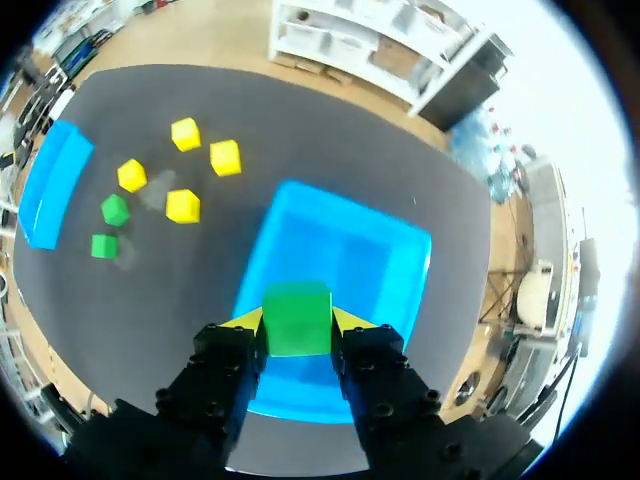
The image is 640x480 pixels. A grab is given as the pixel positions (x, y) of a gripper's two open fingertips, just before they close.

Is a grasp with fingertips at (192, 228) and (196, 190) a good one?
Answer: Yes

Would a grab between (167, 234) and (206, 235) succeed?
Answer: No

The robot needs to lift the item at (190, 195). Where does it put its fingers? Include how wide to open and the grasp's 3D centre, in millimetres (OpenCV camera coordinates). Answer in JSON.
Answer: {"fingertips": [[184, 237], [187, 183]], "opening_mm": 70, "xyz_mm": [-151, -29, 228]}

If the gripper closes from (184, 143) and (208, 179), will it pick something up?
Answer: No

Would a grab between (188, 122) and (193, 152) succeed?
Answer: Yes

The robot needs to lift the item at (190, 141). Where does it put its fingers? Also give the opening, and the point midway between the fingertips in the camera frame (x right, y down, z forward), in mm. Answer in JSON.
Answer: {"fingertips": [[171, 143], [206, 132]], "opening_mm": 57, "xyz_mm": [-168, -135, 241]}

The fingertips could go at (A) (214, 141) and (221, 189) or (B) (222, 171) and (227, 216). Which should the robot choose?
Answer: A

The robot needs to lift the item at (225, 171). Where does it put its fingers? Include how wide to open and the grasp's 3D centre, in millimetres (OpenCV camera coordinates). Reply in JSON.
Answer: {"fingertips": [[207, 165], [248, 158]], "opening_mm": 54, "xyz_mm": [-102, -91, 245]}

